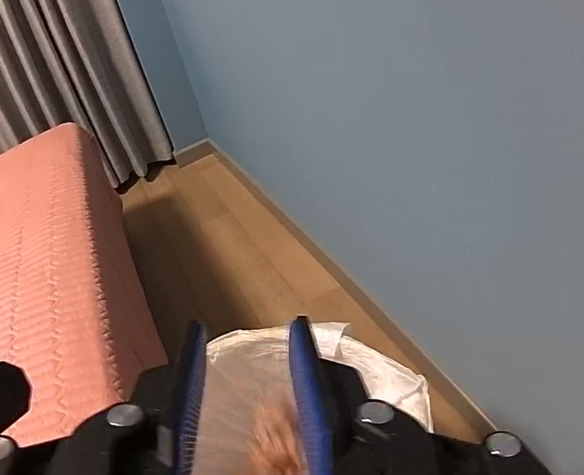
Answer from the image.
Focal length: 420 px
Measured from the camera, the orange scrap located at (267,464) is 45.8cm away.
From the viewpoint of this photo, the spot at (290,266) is 120.5cm away.
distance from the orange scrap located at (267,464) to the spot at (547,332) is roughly 39.8cm
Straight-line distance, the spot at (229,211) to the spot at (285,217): 26.2cm.
